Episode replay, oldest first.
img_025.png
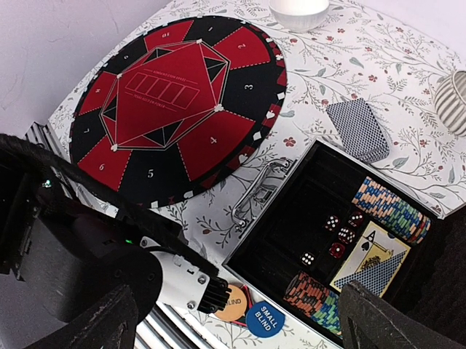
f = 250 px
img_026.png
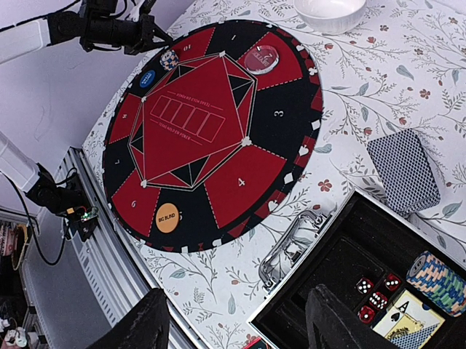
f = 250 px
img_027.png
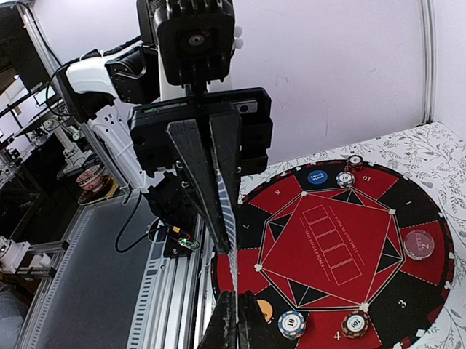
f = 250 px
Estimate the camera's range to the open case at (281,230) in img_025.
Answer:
~0.31 m.
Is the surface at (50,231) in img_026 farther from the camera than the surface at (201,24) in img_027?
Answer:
Yes.
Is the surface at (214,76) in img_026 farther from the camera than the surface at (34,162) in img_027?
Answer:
No.
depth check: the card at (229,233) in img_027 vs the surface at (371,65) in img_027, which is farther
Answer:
The surface at (371,65) in img_027.
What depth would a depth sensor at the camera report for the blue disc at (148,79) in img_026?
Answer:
~0.53 m.
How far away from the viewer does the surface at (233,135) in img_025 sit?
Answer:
~0.38 m.
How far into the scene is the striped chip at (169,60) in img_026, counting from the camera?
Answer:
~0.49 m.
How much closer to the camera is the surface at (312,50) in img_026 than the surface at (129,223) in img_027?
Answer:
0.32 m.
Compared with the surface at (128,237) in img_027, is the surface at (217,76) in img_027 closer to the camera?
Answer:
Yes.
